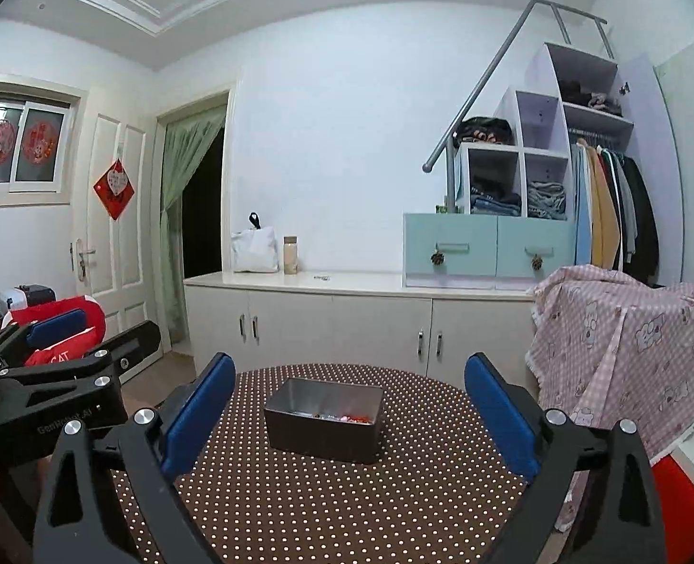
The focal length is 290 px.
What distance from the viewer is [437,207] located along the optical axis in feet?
4.06

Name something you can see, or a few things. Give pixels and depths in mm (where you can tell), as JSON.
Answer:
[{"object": "long white cabinet", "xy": [350, 315], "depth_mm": 1092}, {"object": "white bag", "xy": [255, 251], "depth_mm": 1522}, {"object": "pink checked cloth", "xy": [627, 344]}, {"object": "dark rectangular box", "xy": [324, 423], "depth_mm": 319}, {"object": "jar", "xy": [291, 255], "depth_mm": 1474}]

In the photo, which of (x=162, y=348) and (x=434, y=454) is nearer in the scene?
(x=434, y=454)

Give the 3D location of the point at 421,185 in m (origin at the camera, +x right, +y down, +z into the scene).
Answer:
(0.365, -0.470, 1.366)

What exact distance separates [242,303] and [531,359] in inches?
46.39

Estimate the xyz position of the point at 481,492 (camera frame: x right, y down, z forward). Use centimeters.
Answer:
(14.7, 23.4, 24.0)

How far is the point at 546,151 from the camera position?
35.79 inches

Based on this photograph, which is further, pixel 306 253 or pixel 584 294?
pixel 306 253

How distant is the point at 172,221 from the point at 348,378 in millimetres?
2299

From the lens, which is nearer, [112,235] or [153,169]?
[112,235]

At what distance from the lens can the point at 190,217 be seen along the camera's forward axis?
2.19 metres

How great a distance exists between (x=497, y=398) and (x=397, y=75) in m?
1.68

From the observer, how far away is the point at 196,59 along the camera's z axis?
157.6 centimetres

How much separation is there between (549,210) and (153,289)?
8.449 feet

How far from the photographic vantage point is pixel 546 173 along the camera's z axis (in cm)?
105.2

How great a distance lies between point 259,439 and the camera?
35.4 cm

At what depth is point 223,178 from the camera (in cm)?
164.3

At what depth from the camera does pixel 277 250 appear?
5.248 ft
